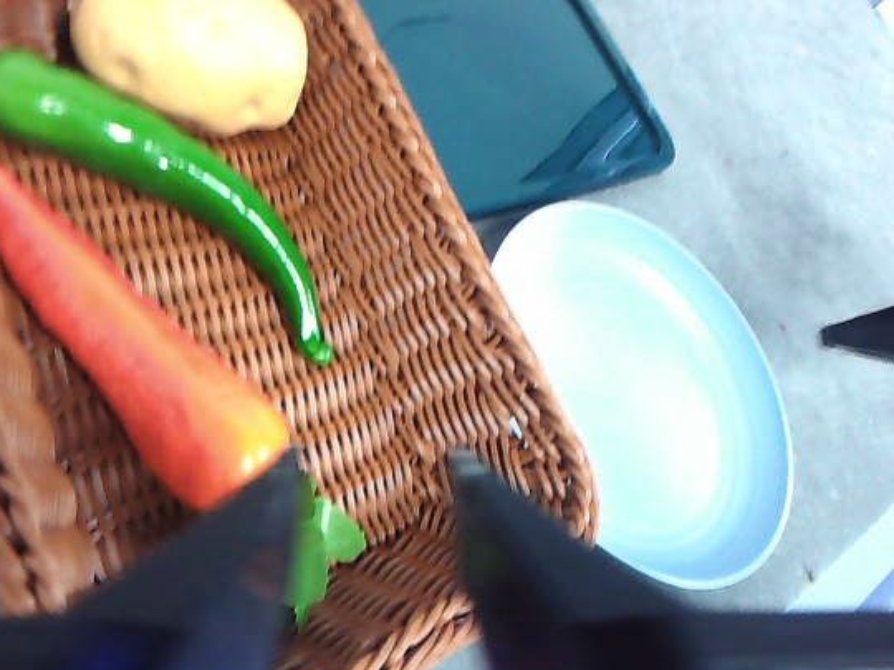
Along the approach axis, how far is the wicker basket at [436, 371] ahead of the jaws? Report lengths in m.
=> about 0.177 m
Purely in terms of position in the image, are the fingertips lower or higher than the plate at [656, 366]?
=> lower
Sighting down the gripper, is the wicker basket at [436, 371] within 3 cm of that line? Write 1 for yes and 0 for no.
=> 0
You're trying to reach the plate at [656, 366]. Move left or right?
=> right
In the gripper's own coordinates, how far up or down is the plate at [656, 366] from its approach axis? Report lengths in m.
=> down 0.101 m
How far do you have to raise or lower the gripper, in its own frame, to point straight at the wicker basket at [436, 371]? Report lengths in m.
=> down 0.057 m
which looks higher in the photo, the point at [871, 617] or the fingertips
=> the fingertips
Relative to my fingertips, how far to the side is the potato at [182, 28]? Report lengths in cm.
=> left 7.2 cm
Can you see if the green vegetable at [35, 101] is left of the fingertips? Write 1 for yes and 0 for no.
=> 1
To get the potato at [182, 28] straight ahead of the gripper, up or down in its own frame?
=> up
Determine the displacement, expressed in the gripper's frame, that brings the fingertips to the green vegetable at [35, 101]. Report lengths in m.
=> left 0.119 m / up 0.050 m / forward 0.165 m
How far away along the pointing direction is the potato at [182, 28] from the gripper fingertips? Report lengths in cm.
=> about 19.3 cm
